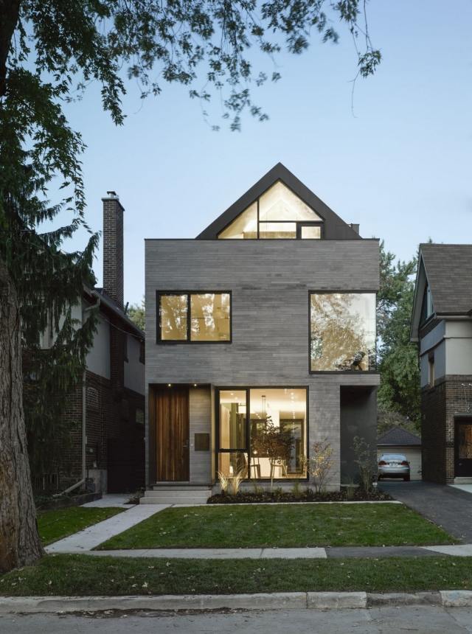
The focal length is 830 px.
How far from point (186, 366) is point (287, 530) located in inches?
325

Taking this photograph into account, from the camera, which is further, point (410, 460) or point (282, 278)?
point (410, 460)

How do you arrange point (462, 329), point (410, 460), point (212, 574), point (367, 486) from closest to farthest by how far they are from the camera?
point (212, 574)
point (367, 486)
point (462, 329)
point (410, 460)

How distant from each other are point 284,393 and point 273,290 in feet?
8.95

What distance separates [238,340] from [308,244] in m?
3.17

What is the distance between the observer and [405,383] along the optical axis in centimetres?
4575

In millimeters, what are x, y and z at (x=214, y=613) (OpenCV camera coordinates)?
(-212, 2988, 8328)

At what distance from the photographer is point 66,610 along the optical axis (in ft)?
28.0

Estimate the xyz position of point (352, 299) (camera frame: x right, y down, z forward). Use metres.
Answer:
(3.06, -0.46, 21.81)

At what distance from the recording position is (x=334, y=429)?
21391 millimetres

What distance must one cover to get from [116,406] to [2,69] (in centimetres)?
1716

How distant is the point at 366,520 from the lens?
15305 millimetres

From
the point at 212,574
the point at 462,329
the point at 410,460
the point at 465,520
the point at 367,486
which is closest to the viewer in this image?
the point at 212,574

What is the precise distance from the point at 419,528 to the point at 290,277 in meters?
9.33

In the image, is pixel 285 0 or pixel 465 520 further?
pixel 465 520

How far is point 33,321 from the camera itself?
59.5 feet

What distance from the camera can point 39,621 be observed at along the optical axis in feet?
26.9

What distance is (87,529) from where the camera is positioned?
15.1m

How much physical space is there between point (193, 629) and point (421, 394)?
26559 millimetres

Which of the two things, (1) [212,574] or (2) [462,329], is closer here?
(1) [212,574]

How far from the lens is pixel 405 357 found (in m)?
44.6

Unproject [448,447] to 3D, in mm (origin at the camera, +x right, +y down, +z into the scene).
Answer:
(6967, 4277, 27188)

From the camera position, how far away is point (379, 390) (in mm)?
47938
